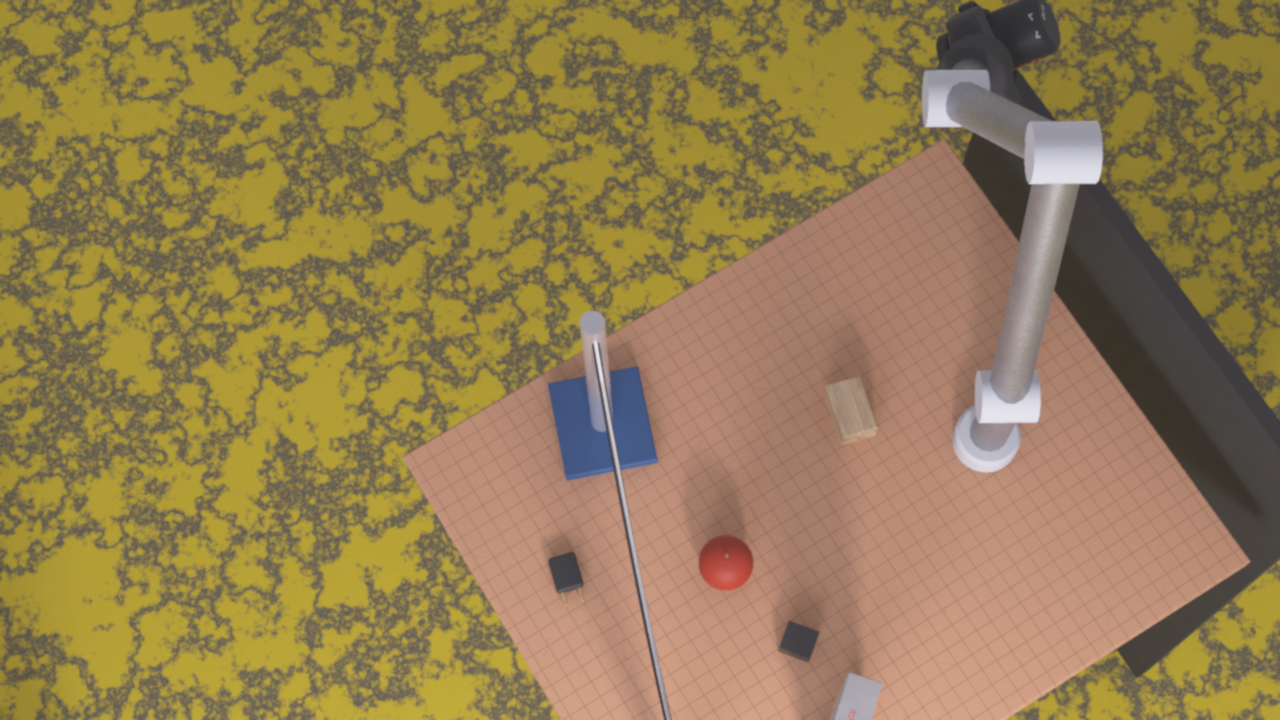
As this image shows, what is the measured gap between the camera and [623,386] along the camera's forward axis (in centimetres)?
248.5

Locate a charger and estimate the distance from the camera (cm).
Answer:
[566,575], 241.8 cm

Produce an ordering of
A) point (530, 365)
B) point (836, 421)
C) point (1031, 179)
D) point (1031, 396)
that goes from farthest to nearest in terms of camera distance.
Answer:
point (530, 365), point (836, 421), point (1031, 396), point (1031, 179)

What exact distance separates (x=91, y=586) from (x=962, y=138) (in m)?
1.57

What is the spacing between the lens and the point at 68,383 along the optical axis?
3.45 meters

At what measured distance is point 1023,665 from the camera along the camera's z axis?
2394mm

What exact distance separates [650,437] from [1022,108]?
2.082 feet

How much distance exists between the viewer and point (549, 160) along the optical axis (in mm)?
3561

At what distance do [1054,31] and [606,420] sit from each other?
0.65 meters

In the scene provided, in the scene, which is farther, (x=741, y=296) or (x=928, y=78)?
(x=741, y=296)

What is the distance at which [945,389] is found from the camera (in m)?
2.50

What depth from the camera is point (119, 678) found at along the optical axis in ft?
10.83

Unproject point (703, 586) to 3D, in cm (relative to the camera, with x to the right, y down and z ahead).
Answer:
(7.1, 25.4, 242.6)

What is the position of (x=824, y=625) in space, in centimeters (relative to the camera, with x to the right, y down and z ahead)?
(20.6, 29.6, 241.1)

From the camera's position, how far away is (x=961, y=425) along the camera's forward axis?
2.44 metres

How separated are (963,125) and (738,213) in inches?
55.23

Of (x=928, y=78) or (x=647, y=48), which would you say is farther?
(x=647, y=48)

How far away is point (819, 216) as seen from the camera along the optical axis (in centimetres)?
256.4
